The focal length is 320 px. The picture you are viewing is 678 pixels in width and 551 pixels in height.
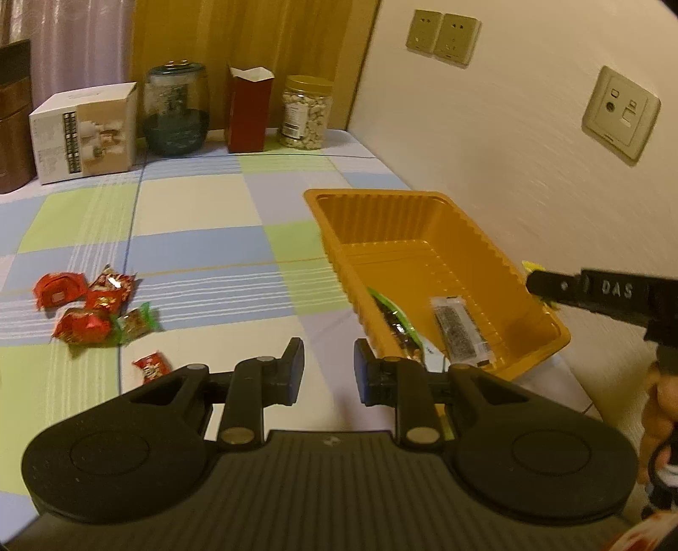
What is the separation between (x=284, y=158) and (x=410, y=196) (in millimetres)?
269

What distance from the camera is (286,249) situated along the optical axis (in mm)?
374

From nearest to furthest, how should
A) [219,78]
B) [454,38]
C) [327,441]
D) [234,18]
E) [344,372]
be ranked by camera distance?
[327,441] → [344,372] → [454,38] → [234,18] → [219,78]

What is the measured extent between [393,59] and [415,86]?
0.339ft

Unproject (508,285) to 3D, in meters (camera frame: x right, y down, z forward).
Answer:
(0.208, 0.020, 0.328)

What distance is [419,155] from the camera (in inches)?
21.26

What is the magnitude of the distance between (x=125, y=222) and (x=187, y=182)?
12.6 cm

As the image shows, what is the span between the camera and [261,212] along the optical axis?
422mm

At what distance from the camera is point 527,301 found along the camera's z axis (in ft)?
1.00

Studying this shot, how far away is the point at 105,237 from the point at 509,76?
0.58 m

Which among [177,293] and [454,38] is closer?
[177,293]

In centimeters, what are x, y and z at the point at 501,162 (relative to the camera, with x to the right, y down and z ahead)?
(24.2, -14.9, 38.5)

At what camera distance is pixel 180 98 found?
0.43 meters

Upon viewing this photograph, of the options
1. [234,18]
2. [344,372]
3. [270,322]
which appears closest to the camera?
[344,372]

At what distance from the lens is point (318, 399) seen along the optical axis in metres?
0.24

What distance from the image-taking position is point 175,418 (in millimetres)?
62

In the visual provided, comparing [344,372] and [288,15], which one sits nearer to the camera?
[344,372]

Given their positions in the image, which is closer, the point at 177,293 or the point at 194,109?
the point at 177,293

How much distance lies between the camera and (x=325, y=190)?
0.36 meters

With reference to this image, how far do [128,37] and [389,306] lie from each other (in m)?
0.66

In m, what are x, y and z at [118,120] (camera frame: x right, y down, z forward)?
(-0.334, -0.233, 0.378)

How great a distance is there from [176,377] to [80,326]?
21.1cm

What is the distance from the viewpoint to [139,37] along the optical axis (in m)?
0.40
